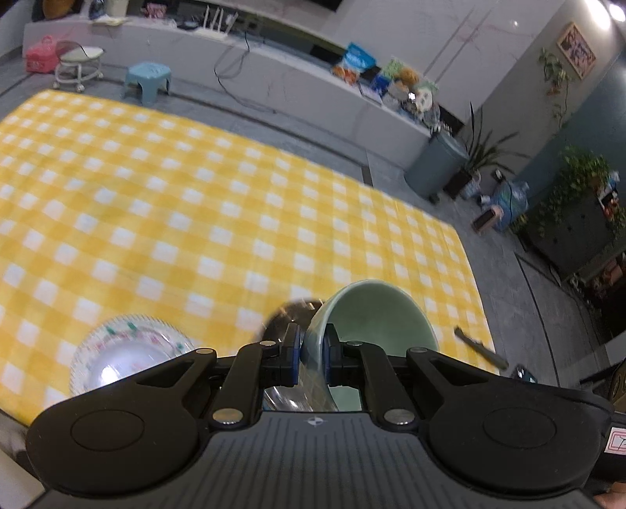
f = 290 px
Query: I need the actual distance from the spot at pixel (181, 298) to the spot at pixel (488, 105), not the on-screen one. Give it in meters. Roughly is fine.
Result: 2.2 m
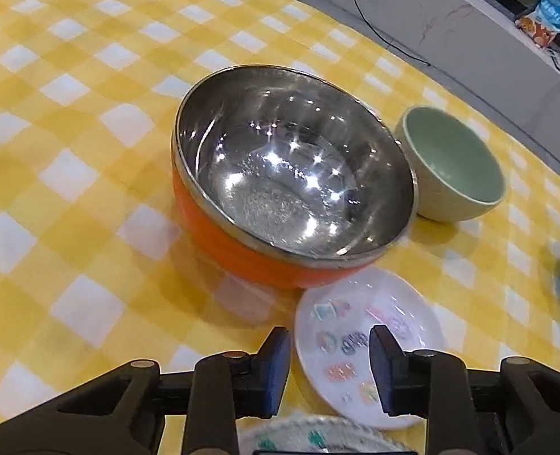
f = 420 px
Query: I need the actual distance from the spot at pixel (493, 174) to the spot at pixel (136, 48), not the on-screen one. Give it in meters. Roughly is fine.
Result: 0.3 m
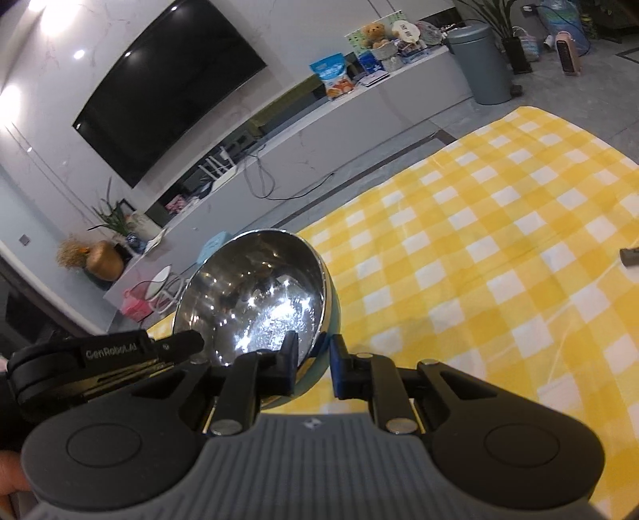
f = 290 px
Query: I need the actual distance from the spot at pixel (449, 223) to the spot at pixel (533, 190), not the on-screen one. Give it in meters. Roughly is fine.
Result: 0.1 m
